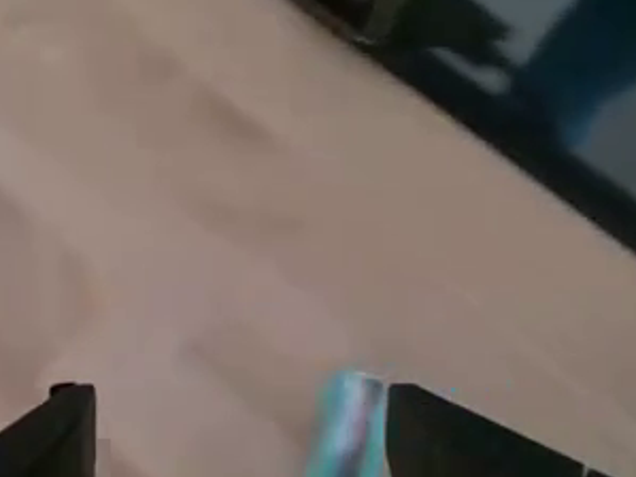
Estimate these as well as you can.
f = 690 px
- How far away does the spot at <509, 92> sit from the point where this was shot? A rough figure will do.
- It's roughly 33cm from the lens.
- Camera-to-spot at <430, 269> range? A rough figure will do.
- The camera is 29cm from the spot at <430, 269>.
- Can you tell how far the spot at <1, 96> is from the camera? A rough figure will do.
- 29cm, roughly.
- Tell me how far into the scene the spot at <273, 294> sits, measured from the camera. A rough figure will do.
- 28cm, roughly.
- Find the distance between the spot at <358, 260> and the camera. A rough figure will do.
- The depth is 29cm.
